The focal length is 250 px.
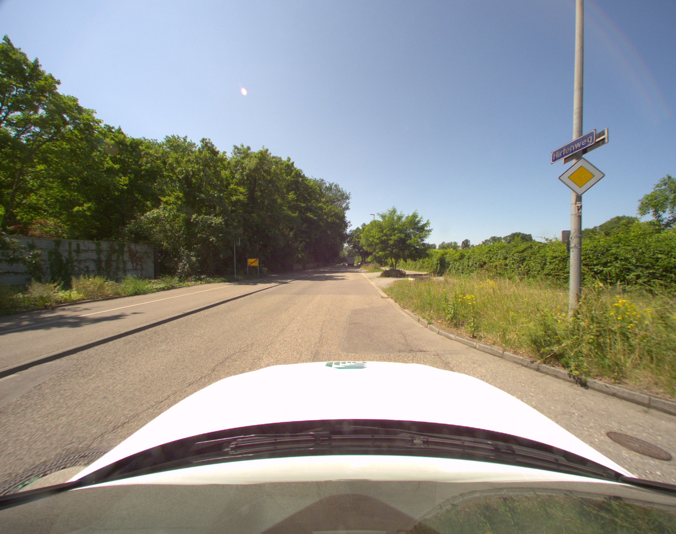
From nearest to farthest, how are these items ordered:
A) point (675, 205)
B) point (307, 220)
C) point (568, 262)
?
1. point (568, 262)
2. point (675, 205)
3. point (307, 220)

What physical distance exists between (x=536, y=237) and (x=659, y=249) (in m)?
9.08

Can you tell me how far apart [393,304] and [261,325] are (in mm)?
4892

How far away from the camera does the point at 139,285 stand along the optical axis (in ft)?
37.1

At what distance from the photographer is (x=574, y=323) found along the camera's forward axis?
11.7 feet

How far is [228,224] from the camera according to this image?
18786 mm

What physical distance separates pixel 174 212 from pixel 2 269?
1239 centimetres

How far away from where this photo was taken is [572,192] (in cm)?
391

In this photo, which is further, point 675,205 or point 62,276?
point 62,276

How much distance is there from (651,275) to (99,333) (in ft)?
45.6

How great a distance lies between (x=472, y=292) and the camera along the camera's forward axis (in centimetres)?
671

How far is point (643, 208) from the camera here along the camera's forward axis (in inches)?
426

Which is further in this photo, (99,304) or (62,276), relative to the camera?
(62,276)

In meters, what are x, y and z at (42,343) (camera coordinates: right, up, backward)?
(-5.05, -1.30, -4.26)

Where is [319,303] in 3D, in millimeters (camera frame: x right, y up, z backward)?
(-861, -1383, -9204)

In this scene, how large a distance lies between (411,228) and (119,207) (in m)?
28.3

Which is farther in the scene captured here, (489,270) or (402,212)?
(402,212)

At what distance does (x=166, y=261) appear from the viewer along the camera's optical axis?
67.8ft

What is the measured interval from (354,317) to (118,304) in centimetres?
768

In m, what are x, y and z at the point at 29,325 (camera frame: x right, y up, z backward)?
(-6.81, -1.30, -5.50)

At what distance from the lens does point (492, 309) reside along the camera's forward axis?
577 cm

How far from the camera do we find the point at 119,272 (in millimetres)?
15839

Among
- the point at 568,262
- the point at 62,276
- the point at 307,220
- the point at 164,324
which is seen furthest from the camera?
the point at 307,220
